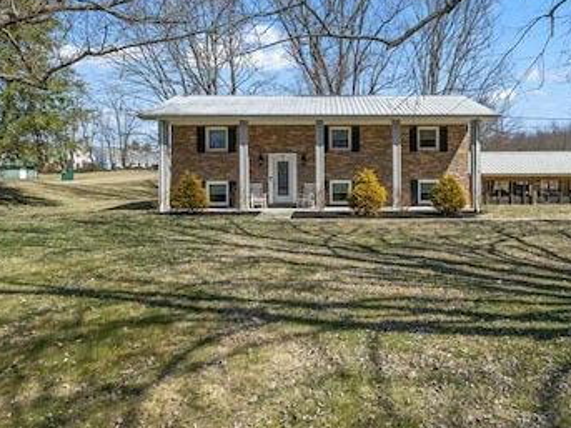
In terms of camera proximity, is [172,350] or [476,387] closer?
[476,387]

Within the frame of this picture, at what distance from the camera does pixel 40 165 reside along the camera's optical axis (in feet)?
87.6

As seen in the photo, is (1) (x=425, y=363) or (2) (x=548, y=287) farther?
(2) (x=548, y=287)

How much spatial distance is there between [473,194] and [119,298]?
15.8 m

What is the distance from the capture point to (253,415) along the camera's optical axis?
348 cm

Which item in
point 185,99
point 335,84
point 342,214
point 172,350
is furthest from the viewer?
point 335,84

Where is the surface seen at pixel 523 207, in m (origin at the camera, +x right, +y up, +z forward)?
(10.71, 0.30, 21.99)

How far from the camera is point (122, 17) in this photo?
9.23 metres

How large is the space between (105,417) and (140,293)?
258 cm

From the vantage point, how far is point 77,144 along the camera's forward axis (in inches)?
1066

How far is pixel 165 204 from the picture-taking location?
62.9 ft

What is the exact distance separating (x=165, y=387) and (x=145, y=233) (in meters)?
7.95

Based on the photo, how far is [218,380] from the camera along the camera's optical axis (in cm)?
394

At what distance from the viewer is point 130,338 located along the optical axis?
4.73 m

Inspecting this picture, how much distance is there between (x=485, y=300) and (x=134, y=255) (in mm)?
5446

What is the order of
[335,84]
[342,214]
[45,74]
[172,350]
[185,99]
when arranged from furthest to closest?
1. [335,84]
2. [185,99]
3. [342,214]
4. [45,74]
5. [172,350]

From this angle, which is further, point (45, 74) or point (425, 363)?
point (45, 74)

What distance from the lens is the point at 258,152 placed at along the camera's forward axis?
2002cm

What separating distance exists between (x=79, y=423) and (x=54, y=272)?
4080mm

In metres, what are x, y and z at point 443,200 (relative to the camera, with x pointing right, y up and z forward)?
(5.59, 0.48, 17.52)

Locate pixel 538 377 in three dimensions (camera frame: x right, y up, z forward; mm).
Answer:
(1904, -1222, 3738)

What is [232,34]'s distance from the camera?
5654 mm

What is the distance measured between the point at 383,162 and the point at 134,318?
15.6 m
